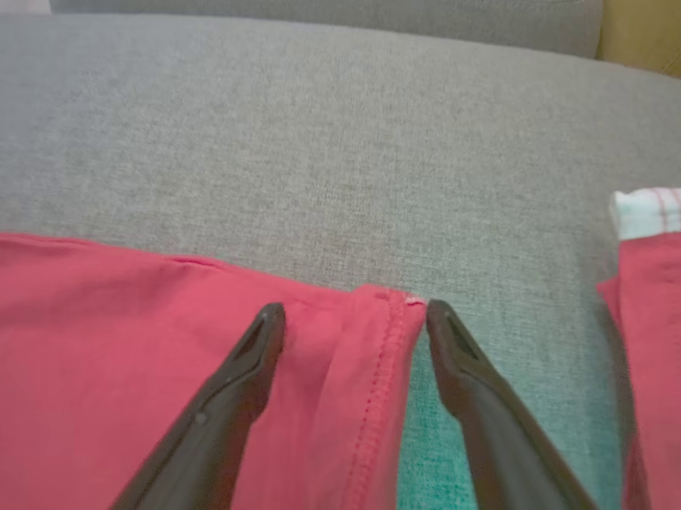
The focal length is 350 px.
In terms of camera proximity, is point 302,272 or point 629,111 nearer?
point 302,272

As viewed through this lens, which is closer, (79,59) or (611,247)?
(611,247)

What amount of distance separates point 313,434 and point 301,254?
0.203 feet

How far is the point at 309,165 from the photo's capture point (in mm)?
150

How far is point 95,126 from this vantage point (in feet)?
0.515

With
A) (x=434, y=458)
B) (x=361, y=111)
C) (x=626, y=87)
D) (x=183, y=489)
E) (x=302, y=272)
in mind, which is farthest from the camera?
(x=626, y=87)

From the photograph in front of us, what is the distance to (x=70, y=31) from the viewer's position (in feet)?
0.651

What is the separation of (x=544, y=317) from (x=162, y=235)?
14.0 centimetres

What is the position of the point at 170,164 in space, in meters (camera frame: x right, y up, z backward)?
(-0.068, 0.036, -0.147)

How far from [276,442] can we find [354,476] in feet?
0.088

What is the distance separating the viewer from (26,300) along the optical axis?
4.36 inches

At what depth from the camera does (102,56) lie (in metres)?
0.185

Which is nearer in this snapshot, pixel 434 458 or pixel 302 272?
pixel 434 458

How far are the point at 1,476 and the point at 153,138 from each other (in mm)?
128

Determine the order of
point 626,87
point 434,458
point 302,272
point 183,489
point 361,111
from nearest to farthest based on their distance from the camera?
1. point 183,489
2. point 434,458
3. point 302,272
4. point 361,111
5. point 626,87

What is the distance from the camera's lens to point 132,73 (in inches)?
6.97

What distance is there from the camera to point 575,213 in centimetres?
14.4

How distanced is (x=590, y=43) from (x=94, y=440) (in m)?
0.458

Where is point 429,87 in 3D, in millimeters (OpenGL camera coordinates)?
(45, 84, -182)

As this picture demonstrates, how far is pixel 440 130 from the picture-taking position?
0.165m

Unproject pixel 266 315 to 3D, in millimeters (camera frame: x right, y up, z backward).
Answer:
(-21, -17, -99)

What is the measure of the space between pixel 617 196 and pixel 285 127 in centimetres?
12.9

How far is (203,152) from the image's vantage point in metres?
0.151
